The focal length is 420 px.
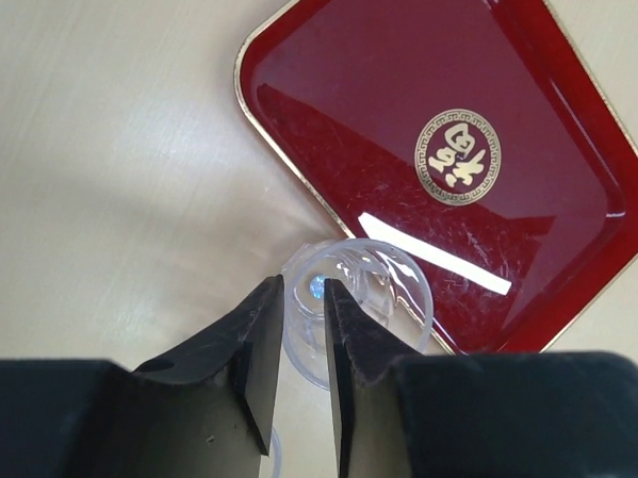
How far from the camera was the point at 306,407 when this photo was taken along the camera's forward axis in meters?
0.236

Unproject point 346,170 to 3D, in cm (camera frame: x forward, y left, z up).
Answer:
(22.9, -1.5, 3.7)

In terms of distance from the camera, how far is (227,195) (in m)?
0.217

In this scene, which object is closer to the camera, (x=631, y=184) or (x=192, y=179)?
(x=192, y=179)

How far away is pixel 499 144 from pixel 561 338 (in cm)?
13.2

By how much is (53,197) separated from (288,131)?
119 millimetres

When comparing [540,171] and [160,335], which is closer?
[160,335]

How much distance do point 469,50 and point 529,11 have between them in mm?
39

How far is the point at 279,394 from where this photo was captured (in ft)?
0.762

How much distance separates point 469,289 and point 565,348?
83 mm

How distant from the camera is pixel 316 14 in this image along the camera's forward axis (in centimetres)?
21.8

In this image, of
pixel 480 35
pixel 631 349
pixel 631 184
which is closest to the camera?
pixel 480 35

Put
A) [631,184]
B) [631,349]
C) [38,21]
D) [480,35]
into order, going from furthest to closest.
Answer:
[631,349]
[631,184]
[480,35]
[38,21]

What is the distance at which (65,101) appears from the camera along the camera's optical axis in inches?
7.74

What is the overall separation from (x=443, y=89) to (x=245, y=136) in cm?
11.5

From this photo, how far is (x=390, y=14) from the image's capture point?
0.225 meters

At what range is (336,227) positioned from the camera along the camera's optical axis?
23.0cm

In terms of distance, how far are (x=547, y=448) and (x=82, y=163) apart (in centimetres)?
22.2

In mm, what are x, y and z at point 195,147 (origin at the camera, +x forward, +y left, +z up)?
(211, 63, 46)

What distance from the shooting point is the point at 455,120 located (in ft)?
0.784

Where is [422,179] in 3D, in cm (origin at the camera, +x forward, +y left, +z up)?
(23.8, -5.9, 3.4)

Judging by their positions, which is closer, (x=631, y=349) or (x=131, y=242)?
(x=131, y=242)

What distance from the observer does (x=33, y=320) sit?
203 mm
